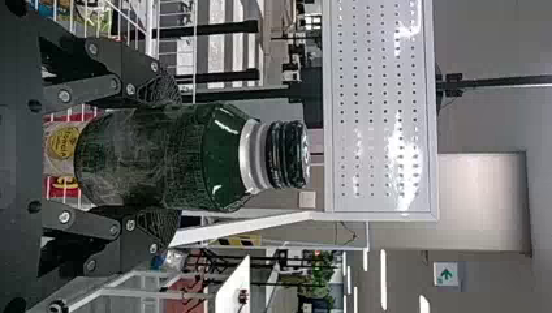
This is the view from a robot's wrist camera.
Prompt: Of the two, the spot at pixel <428, 249> and the spot at pixel <422, 73>, which one is farther back?
Response: The spot at pixel <428, 249> is the farther one.

Prompt: Checking: how far is the spot at pixel <343, 228> from my camera right now in m?
Response: Roughly 1.97 m from the viewpoint.

Prompt: The spot at pixel <469, 202> is how far from the camera in m?
Response: Looks like 1.85 m.

Prompt: How far is the spot at pixel <298, 89> from where the picture was taken in m?
Response: About 1.41 m.

